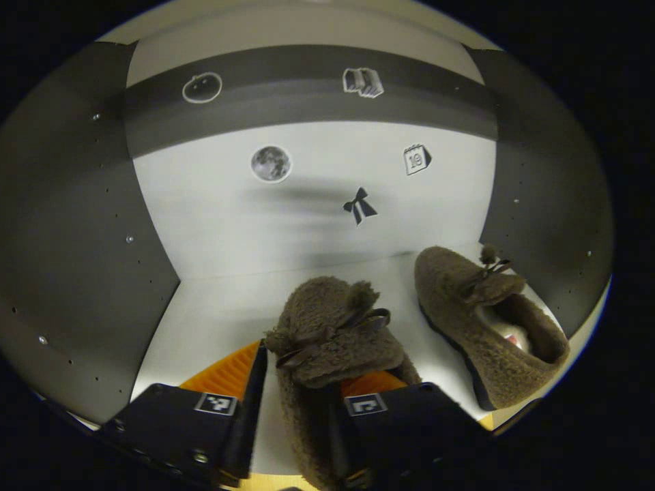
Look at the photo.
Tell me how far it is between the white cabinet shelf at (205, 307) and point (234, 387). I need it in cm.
17.4 cm
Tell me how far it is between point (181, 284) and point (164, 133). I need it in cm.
22.2 cm
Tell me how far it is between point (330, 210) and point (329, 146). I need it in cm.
8.1 cm
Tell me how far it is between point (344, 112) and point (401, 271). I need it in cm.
22.4 cm
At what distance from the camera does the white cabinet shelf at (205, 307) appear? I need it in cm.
21.6 cm
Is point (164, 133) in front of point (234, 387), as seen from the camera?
No
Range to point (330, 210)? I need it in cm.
24.1 cm
